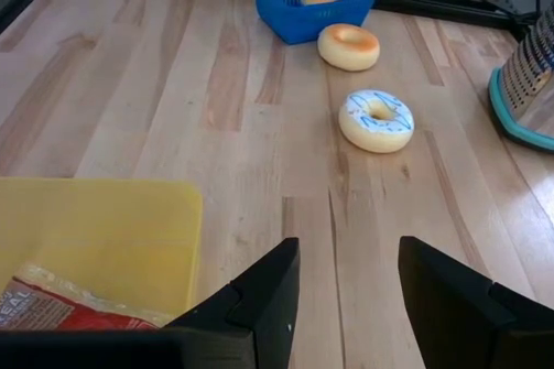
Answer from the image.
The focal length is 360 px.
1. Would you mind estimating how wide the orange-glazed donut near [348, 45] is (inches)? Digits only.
3.2
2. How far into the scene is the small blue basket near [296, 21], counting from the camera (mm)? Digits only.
463
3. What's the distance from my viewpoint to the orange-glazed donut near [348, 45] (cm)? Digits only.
45.6
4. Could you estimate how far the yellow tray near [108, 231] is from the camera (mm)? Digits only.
260
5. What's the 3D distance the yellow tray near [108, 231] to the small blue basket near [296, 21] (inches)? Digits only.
13.6
